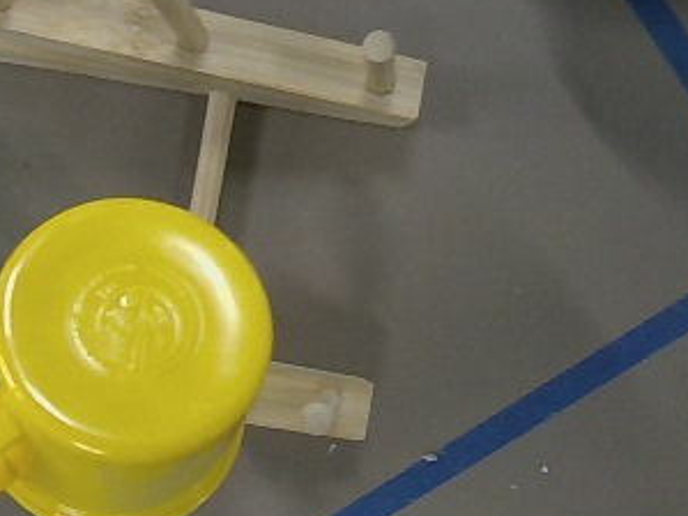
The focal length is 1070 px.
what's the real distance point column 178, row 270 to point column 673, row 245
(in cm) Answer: 17
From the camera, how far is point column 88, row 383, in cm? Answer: 24
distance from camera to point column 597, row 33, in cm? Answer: 35
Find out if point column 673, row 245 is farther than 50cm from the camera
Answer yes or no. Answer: no
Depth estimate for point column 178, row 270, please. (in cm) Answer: 25
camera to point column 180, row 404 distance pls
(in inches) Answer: 9
